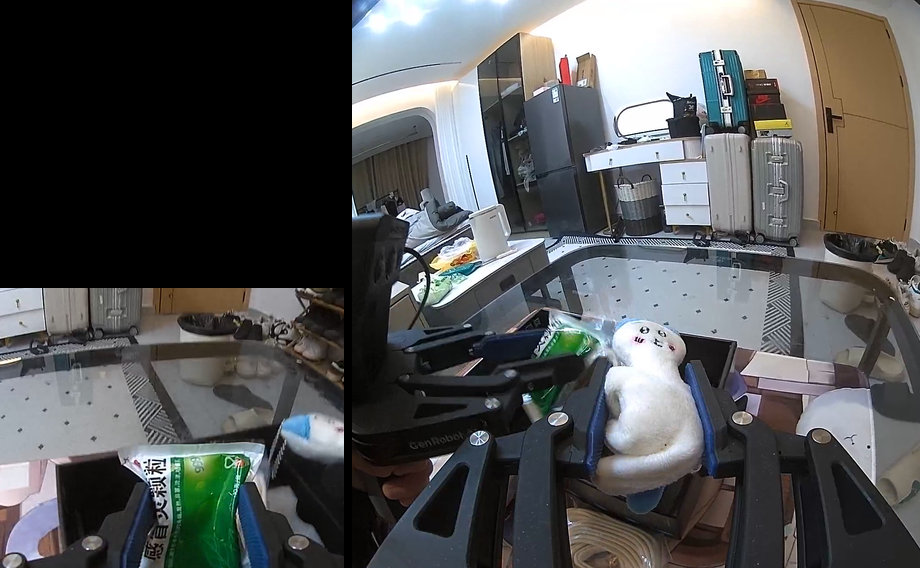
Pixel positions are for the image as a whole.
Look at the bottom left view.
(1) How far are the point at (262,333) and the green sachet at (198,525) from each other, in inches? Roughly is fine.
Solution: approx. 76 in
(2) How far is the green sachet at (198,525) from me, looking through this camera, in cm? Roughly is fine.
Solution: approx. 11 cm
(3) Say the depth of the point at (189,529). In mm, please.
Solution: approx. 114 mm
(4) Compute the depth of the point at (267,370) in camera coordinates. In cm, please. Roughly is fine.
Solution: approx. 45 cm
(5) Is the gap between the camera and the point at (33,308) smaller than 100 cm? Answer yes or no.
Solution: no
